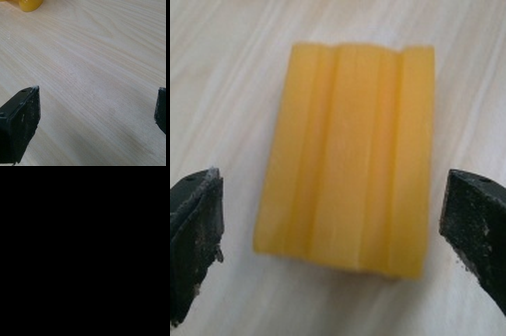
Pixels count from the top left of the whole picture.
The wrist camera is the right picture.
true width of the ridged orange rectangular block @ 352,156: 6.9 centimetres
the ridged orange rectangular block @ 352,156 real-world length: 10.2 centimetres
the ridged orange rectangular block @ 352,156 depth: 13.1 centimetres
